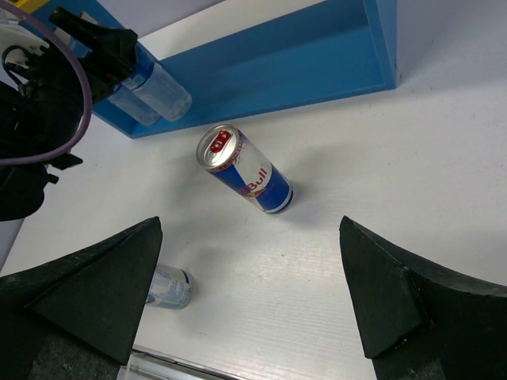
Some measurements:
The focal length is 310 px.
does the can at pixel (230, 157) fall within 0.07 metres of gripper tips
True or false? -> false
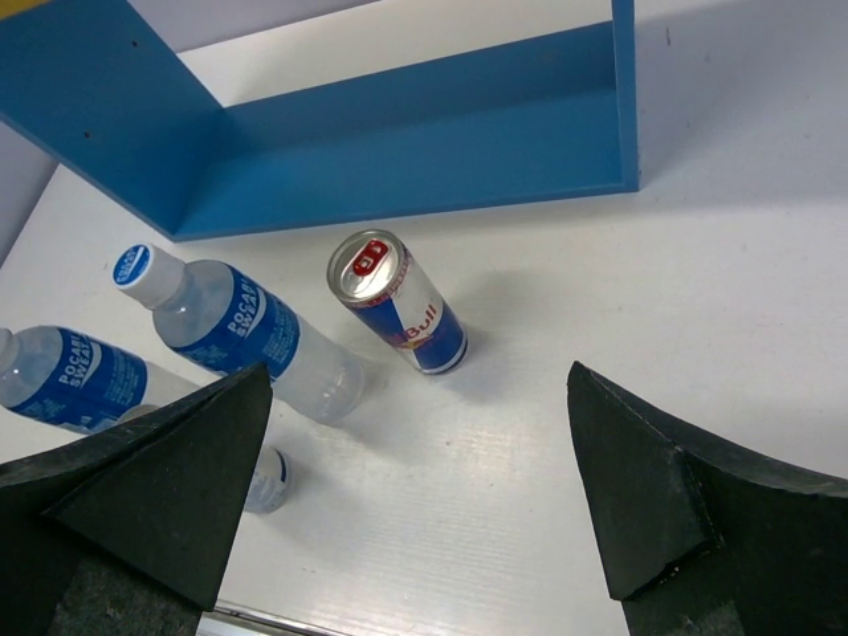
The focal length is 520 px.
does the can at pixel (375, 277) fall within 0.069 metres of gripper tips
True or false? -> false
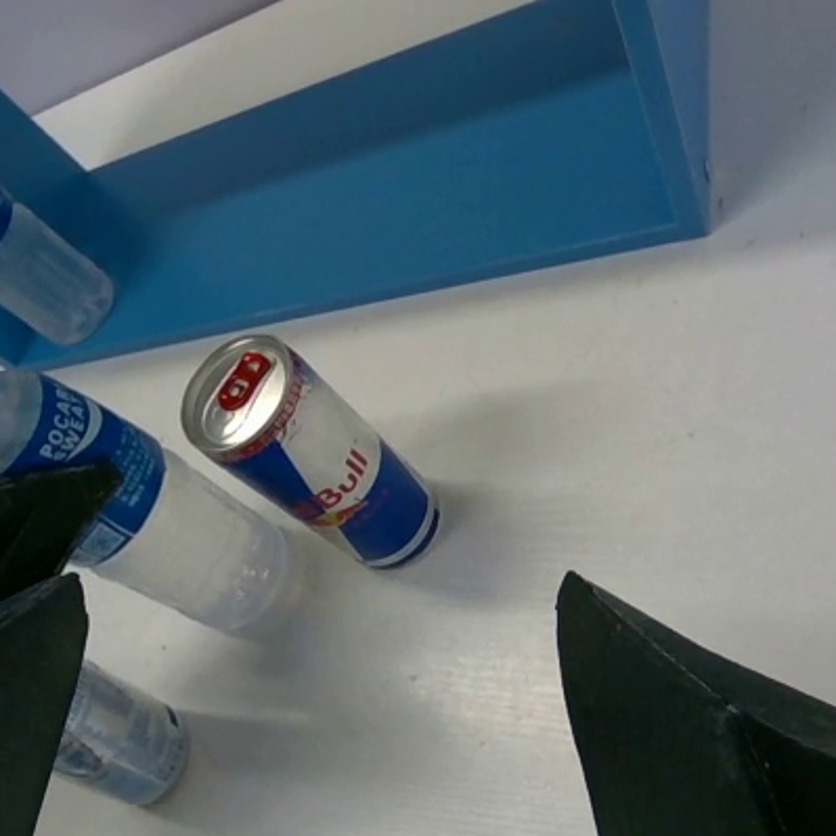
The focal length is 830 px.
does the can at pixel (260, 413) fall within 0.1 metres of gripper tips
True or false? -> false
